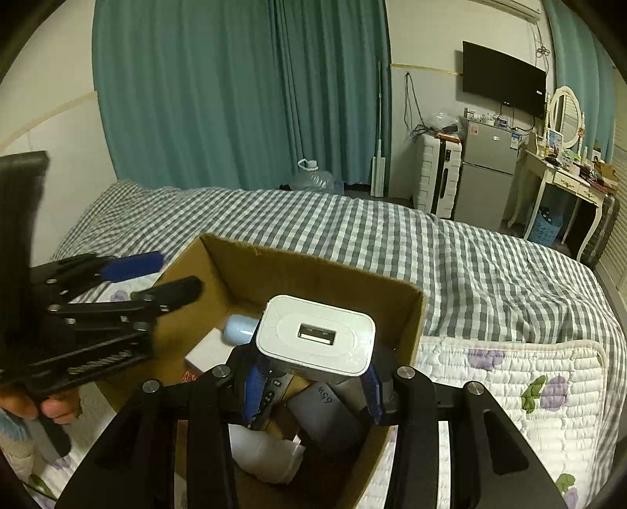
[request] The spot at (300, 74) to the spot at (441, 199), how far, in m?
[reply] 1.54
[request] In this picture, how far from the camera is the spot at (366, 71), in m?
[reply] 1.44
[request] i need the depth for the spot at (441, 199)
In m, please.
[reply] 1.44
